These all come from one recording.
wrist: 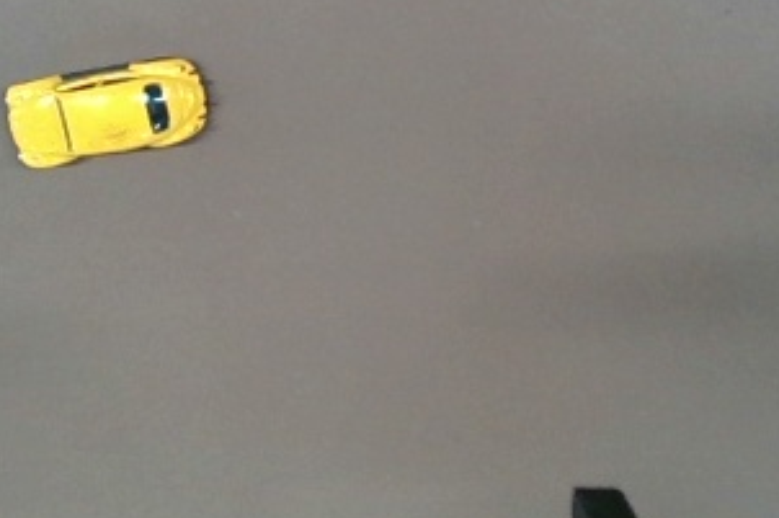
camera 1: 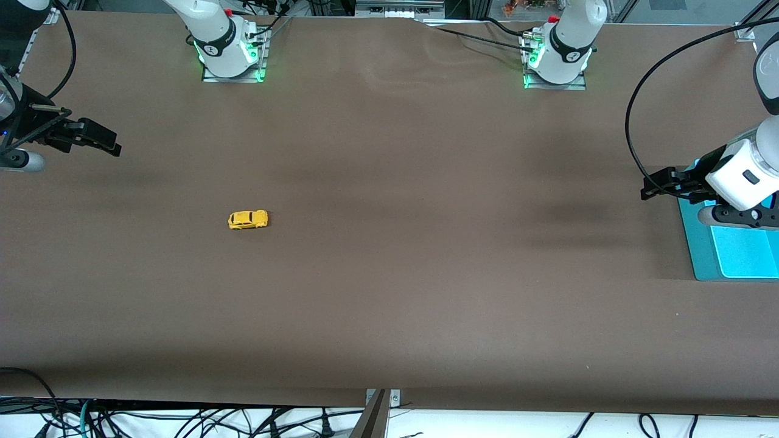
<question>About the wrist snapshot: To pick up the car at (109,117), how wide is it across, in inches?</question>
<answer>1.8 inches</answer>
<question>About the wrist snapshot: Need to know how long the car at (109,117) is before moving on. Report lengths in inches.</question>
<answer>4.2 inches</answer>
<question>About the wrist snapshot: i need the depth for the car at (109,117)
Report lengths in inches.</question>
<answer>20.3 inches</answer>
